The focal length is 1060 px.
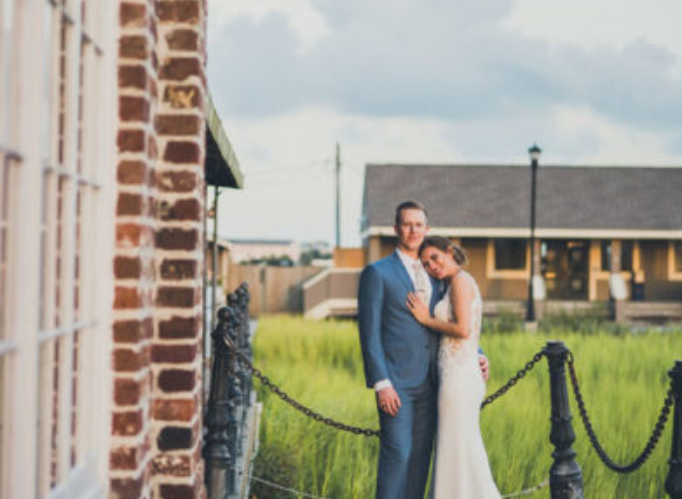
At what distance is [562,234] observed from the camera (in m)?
38.7

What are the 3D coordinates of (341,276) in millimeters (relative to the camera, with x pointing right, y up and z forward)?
(-11, -851, 33694)

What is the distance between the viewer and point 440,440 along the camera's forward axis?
6429 mm

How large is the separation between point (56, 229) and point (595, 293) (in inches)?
1511

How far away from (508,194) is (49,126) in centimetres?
3865

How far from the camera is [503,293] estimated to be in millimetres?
39055

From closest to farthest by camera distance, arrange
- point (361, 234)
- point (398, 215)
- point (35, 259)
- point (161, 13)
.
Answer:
point (35, 259), point (161, 13), point (398, 215), point (361, 234)

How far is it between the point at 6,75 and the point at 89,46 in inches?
40.3

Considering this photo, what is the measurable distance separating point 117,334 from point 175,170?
100 cm

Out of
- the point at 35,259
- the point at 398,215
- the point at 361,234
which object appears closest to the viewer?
the point at 35,259

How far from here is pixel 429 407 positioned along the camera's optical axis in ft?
21.3

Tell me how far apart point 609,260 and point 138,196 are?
3857cm

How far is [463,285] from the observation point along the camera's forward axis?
639 centimetres

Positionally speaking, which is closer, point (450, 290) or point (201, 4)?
point (201, 4)

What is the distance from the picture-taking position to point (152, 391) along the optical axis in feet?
14.1

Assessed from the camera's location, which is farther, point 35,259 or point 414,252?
point 414,252

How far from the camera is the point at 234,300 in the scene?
39.3 feet

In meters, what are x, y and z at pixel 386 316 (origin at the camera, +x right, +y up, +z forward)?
(0.27, -0.40, 6.37)

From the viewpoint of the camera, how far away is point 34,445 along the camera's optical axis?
8.43ft

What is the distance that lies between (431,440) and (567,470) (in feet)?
2.95

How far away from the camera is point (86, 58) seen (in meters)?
3.38

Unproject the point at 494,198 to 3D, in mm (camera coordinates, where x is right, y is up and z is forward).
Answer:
(5830, 1975, 40608)

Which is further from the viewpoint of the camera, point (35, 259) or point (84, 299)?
point (84, 299)
